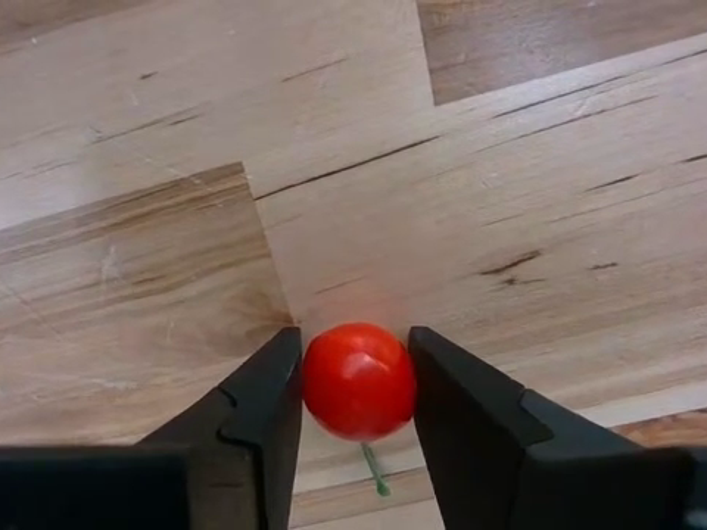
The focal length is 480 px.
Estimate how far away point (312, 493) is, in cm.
13.0
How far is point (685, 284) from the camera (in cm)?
11.0
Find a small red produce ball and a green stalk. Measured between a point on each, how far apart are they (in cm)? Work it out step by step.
Small red produce ball: at (357, 361), depth ≈ 9.6 cm
Green stalk: at (383, 490), depth ≈ 12.9 cm
Offset across the image ≈ 4.3 cm
Depth offset = 12.9 − 9.6 = 3.3 cm
Total distance = √(offset across the image² + depth offset²) = √(4.3² + 3.3²) = 5.4 cm
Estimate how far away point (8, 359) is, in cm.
11.5
